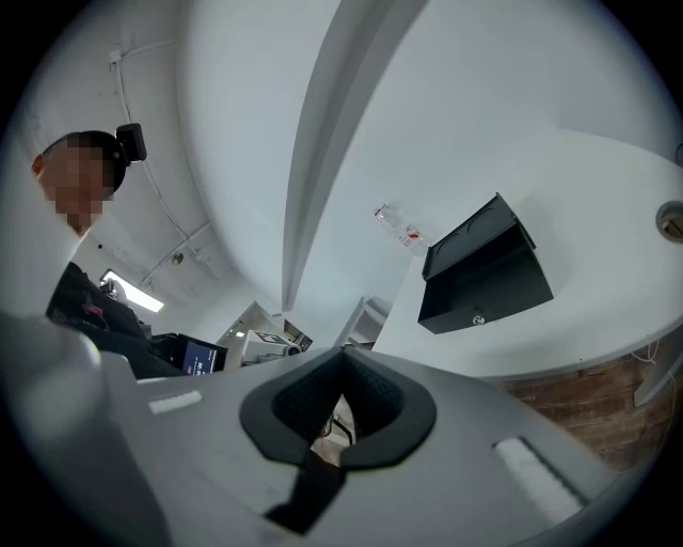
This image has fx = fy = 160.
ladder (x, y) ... no ladder in this image
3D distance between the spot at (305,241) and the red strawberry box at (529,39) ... can't see any red strawberry box
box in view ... Y
